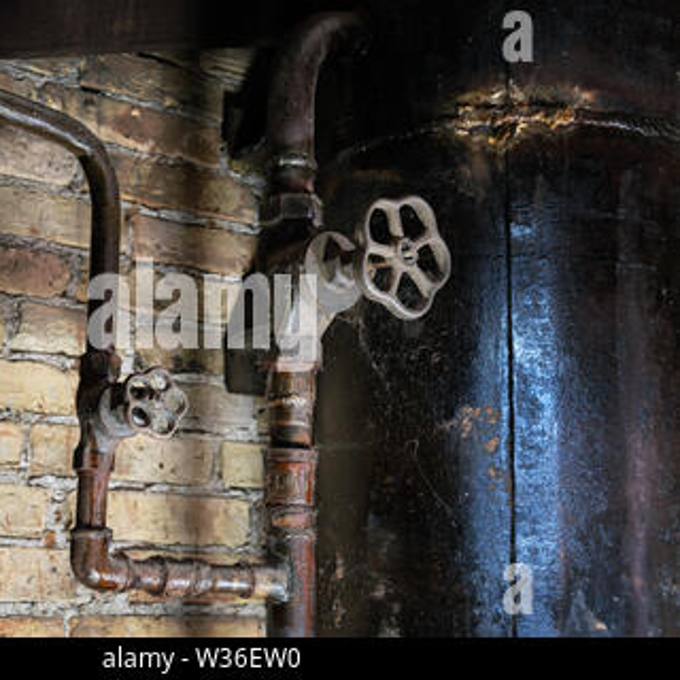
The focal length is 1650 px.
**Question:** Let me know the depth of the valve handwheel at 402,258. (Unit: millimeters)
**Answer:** 2224 millimeters.

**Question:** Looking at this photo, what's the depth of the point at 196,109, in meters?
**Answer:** 2.699 meters.

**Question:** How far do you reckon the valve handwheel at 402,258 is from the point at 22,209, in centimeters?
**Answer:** 62.9 centimeters.

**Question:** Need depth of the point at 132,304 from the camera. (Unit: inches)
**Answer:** 101.6 inches.

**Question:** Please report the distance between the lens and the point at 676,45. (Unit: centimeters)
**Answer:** 239.8 centimeters.

